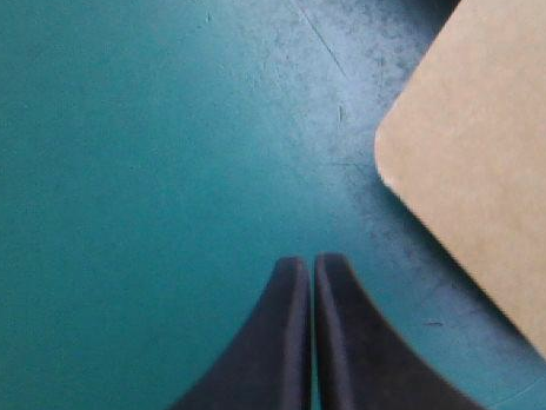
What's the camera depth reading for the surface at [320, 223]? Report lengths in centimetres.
25 cm

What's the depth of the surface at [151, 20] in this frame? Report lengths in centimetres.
27 cm

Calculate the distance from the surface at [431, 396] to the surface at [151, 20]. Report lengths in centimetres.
23 cm

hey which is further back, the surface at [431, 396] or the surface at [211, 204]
The surface at [211, 204]

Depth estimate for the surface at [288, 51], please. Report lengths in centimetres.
26 cm

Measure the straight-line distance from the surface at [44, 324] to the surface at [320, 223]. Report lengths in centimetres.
13 cm

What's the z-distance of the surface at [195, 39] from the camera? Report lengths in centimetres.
26 cm

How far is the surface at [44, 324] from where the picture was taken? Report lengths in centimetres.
27 cm

